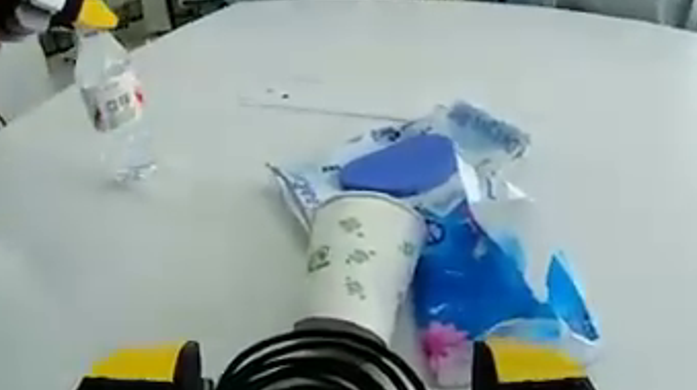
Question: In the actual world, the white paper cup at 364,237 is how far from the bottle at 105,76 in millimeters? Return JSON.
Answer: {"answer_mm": 280}

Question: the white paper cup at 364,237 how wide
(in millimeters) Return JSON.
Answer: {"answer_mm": 58}

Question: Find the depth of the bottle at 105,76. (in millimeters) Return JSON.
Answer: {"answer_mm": 360}

